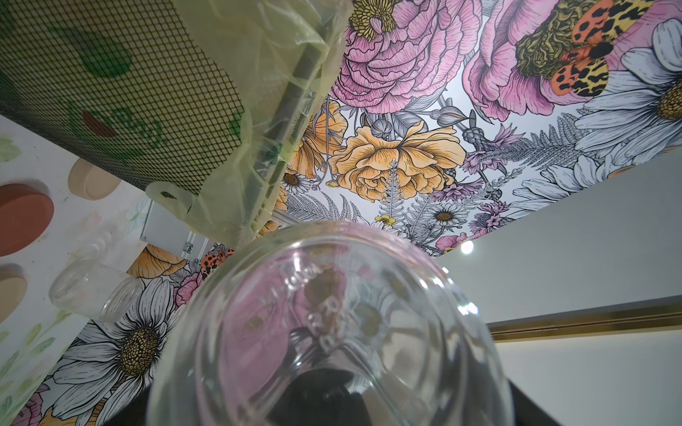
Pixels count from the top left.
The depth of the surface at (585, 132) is 0.490 m.
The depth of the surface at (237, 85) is 0.121 m.
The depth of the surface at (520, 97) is 0.469 m.
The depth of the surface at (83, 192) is 0.377 m.
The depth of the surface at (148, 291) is 0.693 m.
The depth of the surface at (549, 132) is 0.508 m.
